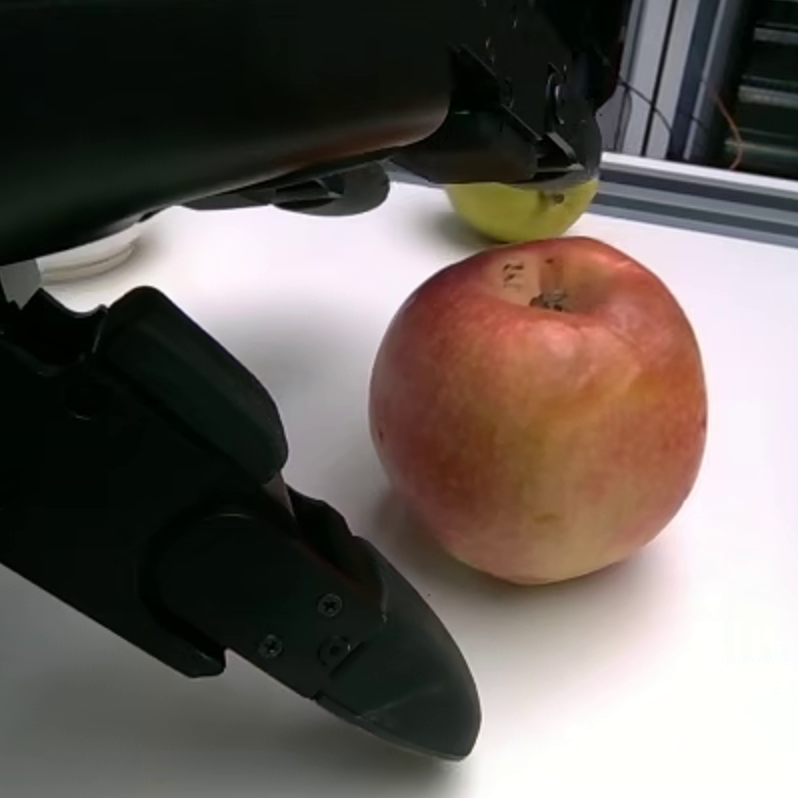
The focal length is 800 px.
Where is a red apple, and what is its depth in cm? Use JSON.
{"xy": [539, 405], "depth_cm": 12.6}
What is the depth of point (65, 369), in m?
0.080
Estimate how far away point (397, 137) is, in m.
0.086
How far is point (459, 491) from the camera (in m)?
0.134
